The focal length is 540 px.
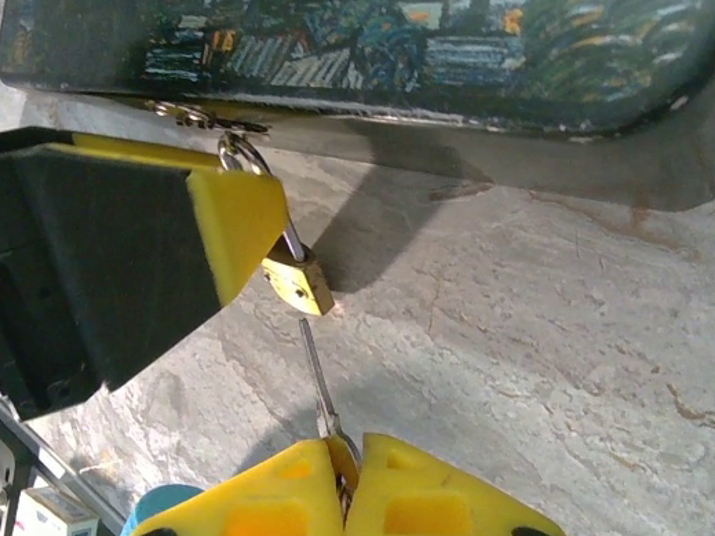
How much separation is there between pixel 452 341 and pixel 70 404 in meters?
0.112

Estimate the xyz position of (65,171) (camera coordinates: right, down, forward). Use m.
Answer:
(-0.062, -0.021, 0.112)

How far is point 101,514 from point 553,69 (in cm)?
32.3

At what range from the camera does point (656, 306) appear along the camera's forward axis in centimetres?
14.3

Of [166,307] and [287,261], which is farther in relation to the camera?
[287,261]

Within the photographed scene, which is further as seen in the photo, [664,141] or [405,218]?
[405,218]

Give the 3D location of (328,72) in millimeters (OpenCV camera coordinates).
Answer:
(-6, -37, 101)

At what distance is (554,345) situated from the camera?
0.517 ft

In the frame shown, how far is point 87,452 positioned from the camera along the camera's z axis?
1.008 feet

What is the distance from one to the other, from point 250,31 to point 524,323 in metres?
0.111

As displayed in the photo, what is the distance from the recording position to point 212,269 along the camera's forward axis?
131 mm

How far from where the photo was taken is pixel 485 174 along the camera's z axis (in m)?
0.147

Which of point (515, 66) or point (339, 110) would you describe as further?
point (339, 110)

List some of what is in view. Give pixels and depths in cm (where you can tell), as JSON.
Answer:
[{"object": "key", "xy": [320, 380]}, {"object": "hasp", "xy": [205, 117]}, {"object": "tabletop", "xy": [557, 349], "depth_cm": 15.7}, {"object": "padlock", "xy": [298, 283], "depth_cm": 19.4}]

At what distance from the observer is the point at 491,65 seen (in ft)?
0.268

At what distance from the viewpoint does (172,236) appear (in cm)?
12.4

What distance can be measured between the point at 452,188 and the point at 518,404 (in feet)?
0.235

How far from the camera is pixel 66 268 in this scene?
11.7 cm
